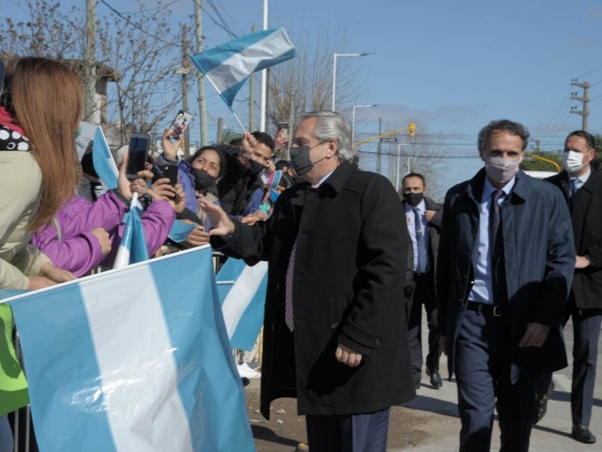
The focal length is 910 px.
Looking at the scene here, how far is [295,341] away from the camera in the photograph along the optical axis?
4146 mm

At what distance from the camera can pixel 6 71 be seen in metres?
3.58

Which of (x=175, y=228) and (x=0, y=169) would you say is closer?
(x=0, y=169)

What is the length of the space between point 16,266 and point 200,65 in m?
5.74

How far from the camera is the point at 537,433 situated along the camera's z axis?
6.91m

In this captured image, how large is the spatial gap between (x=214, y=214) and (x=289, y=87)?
39.4 meters

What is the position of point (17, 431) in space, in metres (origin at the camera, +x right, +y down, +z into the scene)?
(-1.12, 0.81, 3.65)

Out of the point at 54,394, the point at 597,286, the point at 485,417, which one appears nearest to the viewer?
the point at 54,394

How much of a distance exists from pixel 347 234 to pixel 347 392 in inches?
27.6

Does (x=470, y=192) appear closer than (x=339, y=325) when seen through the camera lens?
No

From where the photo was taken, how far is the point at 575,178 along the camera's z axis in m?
6.92

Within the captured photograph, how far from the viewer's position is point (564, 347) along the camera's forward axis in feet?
15.8

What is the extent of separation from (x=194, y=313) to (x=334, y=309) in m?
0.79

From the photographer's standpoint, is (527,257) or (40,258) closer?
(40,258)

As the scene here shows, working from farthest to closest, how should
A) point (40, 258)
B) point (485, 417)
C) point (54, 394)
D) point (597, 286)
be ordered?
point (597, 286) > point (485, 417) > point (40, 258) > point (54, 394)

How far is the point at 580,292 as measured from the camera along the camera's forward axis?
6.80m

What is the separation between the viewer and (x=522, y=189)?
4.81m

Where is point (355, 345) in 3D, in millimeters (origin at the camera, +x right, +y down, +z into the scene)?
(236, 515, 3936)

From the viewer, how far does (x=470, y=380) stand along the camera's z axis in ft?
15.5

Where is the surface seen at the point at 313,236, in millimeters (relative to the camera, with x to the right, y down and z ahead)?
(57, 46, 4164)

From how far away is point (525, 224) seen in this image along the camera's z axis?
15.7 ft

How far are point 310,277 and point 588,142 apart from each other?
3.63 meters

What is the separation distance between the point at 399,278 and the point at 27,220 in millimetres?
1592
